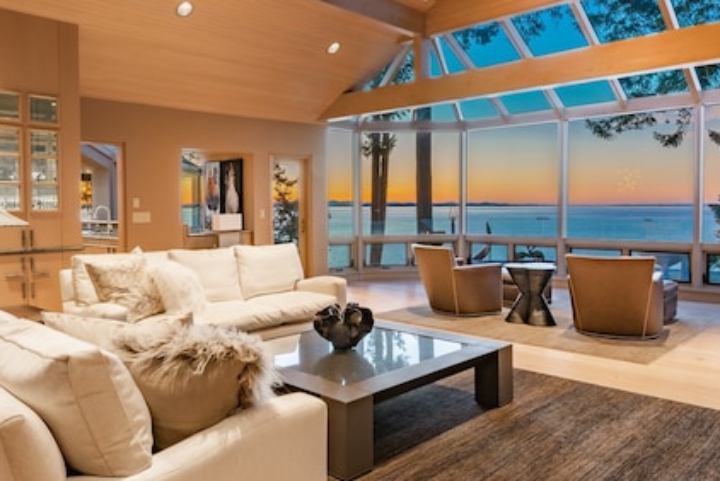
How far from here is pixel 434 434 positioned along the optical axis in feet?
10.7

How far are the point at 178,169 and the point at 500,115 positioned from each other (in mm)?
5039

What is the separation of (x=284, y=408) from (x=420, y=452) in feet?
4.34

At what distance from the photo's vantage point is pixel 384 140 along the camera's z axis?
10.2m

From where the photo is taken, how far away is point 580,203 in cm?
879

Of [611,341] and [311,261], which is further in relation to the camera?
[311,261]

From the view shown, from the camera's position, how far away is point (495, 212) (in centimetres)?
981

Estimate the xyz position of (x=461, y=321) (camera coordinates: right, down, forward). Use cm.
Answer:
(109, 87, 622)

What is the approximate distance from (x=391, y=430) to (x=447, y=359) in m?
0.51

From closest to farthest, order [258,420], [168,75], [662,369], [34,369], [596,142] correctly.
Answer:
1. [34,369]
2. [258,420]
3. [662,369]
4. [168,75]
5. [596,142]

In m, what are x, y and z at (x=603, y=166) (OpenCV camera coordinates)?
(3.65, -1.11, 8.60)

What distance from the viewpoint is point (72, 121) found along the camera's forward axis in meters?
5.58

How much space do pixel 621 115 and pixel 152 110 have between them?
6534 millimetres

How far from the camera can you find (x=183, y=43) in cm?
663

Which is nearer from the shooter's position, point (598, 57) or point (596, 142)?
point (598, 57)

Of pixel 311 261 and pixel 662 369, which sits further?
pixel 311 261

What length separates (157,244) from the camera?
7.76 metres

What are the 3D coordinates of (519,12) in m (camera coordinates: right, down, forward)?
(1.88, -2.68, 6.72)

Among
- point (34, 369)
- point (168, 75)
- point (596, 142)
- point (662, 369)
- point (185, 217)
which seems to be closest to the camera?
point (34, 369)

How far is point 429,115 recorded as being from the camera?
9.95 meters

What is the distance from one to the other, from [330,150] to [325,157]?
45 cm

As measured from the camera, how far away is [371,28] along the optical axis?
746 centimetres

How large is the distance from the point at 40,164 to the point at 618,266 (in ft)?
17.5
